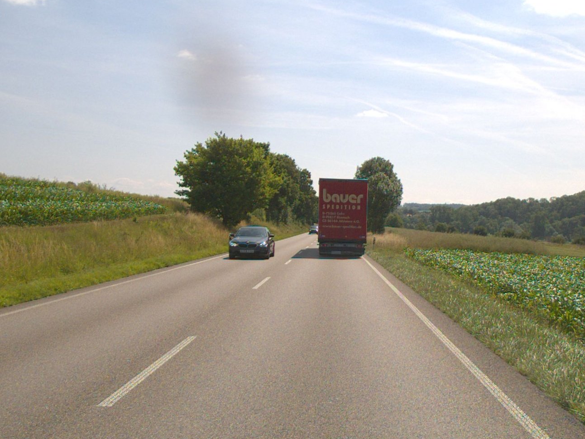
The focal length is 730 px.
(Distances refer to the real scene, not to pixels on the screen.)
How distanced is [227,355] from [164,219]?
42.1 m

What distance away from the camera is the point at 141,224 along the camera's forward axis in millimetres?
41852

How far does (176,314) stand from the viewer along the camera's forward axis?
12.8 m

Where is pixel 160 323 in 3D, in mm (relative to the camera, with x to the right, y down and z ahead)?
(-2056, 1550, 11596)

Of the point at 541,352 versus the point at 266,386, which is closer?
the point at 266,386

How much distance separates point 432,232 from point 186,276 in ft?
151

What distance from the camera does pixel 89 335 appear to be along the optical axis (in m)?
10.3

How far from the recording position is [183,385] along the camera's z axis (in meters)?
7.10

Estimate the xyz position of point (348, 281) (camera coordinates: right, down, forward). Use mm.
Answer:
(1613, 1671, 20757)

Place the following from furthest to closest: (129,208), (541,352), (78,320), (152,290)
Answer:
(129,208), (152,290), (78,320), (541,352)

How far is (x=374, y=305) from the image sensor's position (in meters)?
14.4

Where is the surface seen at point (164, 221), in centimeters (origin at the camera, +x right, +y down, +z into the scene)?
(-840, 13, 4910)

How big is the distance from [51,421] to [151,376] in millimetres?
1682

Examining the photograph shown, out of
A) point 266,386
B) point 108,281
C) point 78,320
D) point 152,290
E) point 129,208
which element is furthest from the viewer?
point 129,208

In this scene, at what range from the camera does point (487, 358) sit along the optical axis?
28.2 feet

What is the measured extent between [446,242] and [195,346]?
169 ft

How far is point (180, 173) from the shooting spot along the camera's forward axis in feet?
227

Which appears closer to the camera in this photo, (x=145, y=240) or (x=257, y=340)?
(x=257, y=340)

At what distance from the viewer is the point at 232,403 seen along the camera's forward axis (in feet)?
21.1

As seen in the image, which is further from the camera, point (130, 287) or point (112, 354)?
point (130, 287)

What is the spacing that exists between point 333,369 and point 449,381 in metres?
1.30

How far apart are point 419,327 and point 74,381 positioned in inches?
222

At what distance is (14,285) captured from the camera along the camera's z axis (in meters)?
15.7
